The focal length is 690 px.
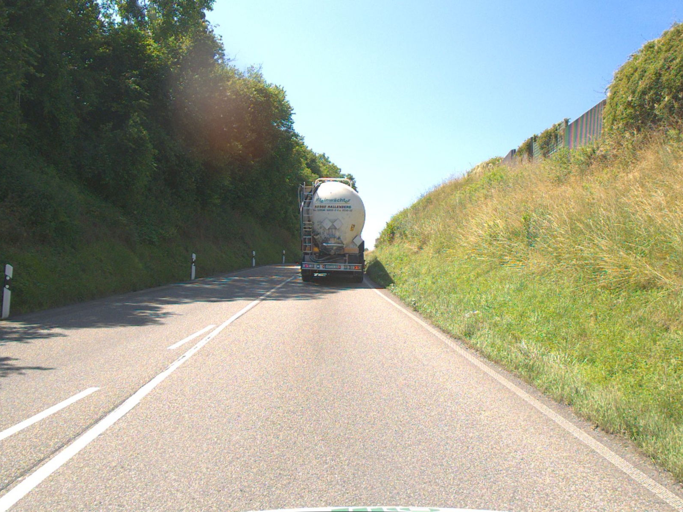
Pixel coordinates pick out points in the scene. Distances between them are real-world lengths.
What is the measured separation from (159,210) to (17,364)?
22.5 m

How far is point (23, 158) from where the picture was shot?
890 inches

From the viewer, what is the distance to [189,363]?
9.28 meters

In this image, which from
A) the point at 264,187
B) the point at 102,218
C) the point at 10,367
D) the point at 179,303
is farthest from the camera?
the point at 264,187

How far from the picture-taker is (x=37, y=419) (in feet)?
20.3

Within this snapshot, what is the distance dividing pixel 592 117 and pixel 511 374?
23.6 meters

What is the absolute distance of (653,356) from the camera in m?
8.24

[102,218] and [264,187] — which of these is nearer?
[102,218]

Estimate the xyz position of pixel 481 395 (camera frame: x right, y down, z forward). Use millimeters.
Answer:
(1528, 1447, 7497)

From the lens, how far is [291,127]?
53.7m

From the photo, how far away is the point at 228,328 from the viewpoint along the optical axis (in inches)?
522

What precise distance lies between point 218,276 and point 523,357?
22.7 m

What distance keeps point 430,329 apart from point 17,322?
800 cm

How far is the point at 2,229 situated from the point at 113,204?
36.3ft

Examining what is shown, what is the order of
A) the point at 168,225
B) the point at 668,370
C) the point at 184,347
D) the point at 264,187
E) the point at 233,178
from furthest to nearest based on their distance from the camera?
1. the point at 264,187
2. the point at 233,178
3. the point at 168,225
4. the point at 184,347
5. the point at 668,370

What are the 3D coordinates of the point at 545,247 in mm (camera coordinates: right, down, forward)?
(4682, -183, 15791)

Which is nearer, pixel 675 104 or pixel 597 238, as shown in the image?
pixel 597 238

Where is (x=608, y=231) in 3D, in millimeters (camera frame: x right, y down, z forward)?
(5210, -466, 13396)

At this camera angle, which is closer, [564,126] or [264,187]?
[564,126]

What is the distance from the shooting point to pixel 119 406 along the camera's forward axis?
21.9ft

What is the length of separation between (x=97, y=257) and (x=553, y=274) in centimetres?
1419

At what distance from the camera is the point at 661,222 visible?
1118 centimetres

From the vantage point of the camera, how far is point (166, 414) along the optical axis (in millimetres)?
6387
